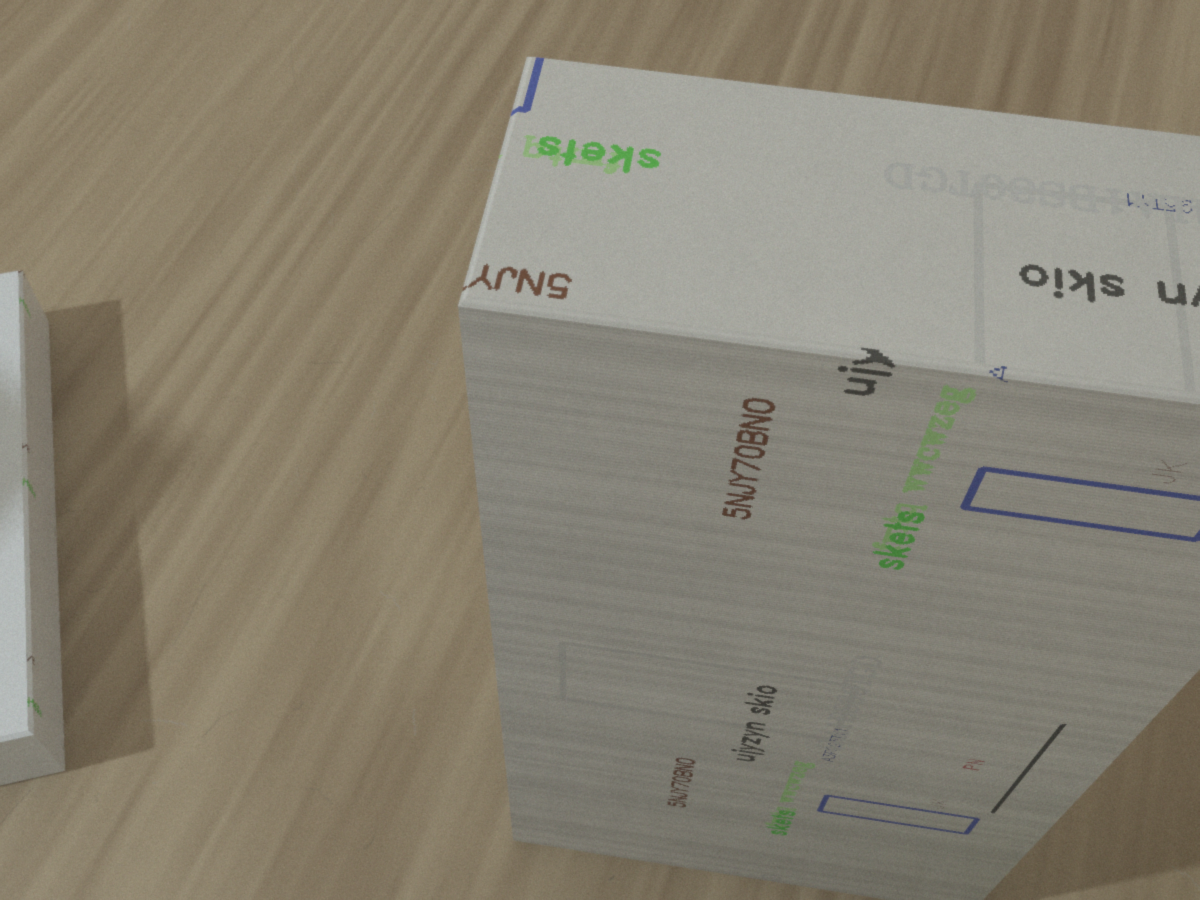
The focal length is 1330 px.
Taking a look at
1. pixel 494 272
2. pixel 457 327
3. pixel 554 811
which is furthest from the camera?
pixel 457 327

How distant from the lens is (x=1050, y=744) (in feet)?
0.62

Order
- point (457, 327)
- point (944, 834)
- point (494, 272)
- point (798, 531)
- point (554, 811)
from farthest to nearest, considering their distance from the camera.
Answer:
1. point (457, 327)
2. point (554, 811)
3. point (944, 834)
4. point (798, 531)
5. point (494, 272)

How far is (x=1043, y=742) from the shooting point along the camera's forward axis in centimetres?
18.8

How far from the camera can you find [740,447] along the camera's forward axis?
13.9 centimetres

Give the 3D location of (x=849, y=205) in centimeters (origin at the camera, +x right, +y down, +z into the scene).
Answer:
(2.5, -2.5, 13.4)

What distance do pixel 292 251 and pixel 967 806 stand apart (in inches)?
8.76

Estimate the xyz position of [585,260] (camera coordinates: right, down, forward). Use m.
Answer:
(-0.001, -0.018, 0.130)

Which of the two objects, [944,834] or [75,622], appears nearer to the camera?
[944,834]

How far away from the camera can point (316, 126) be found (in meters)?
0.37

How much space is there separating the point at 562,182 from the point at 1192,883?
0.21 m

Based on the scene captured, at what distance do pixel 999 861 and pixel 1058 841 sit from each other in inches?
1.65

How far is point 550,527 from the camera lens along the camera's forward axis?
15.9 cm

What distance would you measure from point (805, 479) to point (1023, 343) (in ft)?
0.09

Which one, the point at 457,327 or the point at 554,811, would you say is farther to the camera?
the point at 457,327

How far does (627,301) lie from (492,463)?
3.1 cm

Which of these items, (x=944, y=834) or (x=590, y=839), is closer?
(x=944, y=834)

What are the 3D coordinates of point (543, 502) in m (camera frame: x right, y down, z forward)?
(-0.007, 0.006, 0.154)

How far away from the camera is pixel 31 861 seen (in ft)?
0.85

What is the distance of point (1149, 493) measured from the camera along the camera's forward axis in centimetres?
13.5

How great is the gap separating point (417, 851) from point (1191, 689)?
0.544ft

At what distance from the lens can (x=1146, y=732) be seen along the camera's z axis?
278 mm

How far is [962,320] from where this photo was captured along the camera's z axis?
12.6 cm
